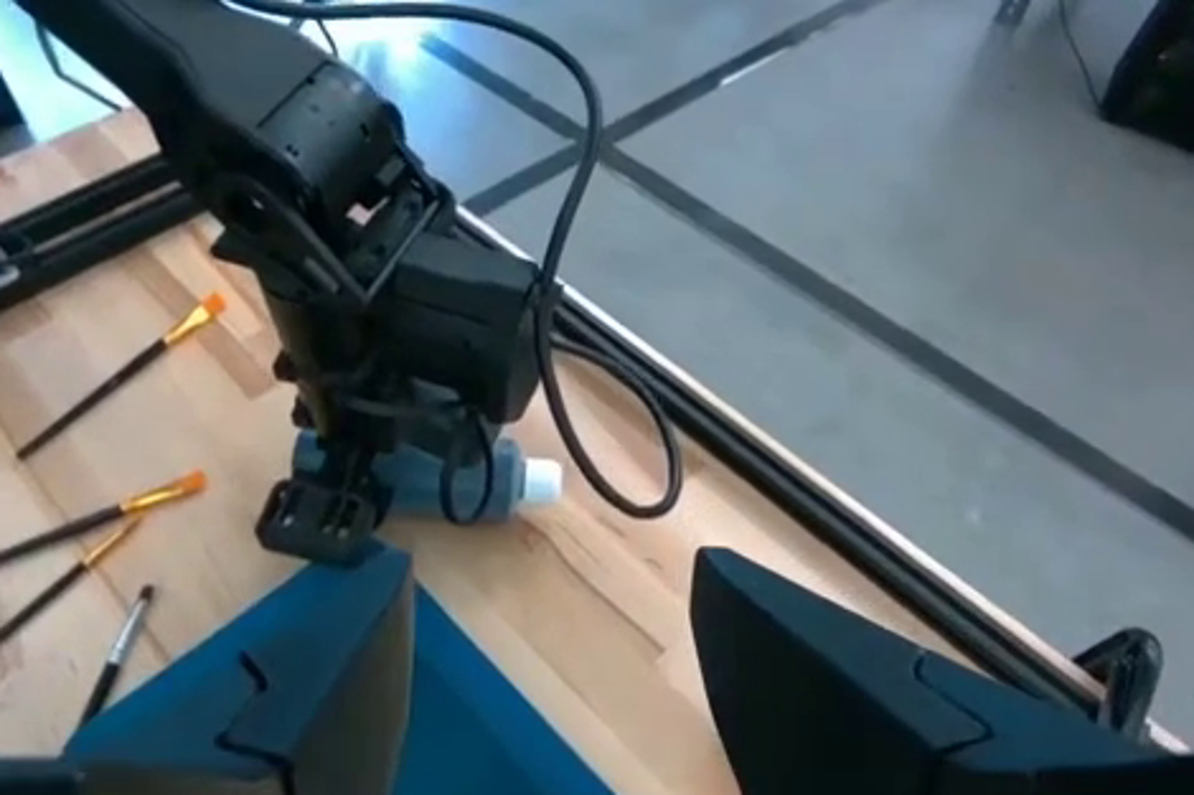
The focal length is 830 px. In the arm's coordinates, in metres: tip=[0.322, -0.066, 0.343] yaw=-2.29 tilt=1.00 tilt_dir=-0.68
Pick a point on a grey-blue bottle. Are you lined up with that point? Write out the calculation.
Grey-blue bottle: at (445, 478)
Where the gripper would land if lowered straight down: below the picture
Offset right in the picture: about -0.054 m
Offset up in the picture: about 0.215 m
Picture right, in the arm's axes = (cos(yaw), sin(yaw)) = (cos(-2.29), sin(-2.29)) = (-0.659, -0.752)
Picture up, in the arm's axes = (-sin(yaw), cos(yaw)) = (0.752, -0.659)
Move = offset right * picture right + offset up * picture up = -0.054 * (-0.659, -0.752) + 0.215 * (0.752, -0.659) = (0.197, -0.101) m
New position = tip + move = (0.322, -0.066) + (0.197, -0.101) = (0.519, -0.167) m
Length of the move = sqrt(0.197^2 + (-0.101)^2) = 0.221 m
Lined up (within 0.02 m)? 0.221 >= 0.02, so no
